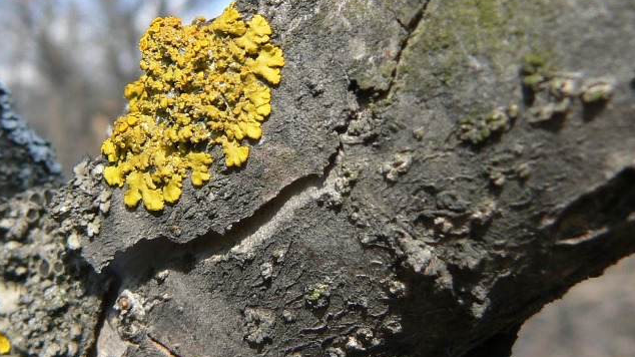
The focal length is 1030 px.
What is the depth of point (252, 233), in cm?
12.3
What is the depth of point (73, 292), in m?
0.14
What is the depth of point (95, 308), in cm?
13.7
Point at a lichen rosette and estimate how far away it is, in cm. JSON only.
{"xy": [191, 103], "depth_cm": 12.7}
